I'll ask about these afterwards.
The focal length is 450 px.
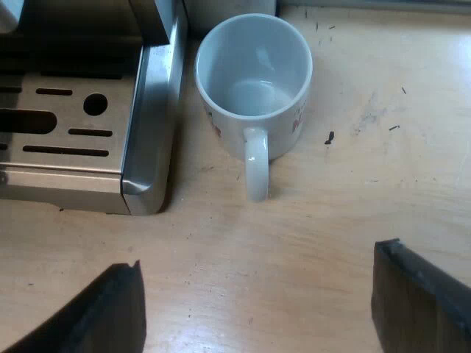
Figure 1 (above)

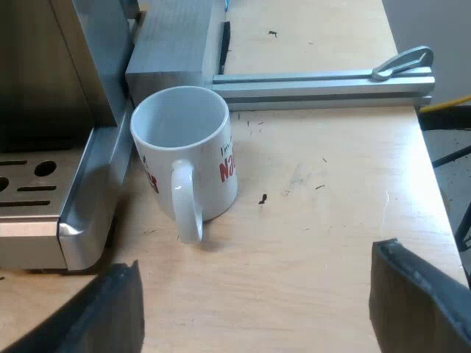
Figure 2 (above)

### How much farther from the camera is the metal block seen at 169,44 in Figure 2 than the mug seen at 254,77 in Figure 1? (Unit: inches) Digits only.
3.2

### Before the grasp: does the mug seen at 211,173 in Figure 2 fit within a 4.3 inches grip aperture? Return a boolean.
true

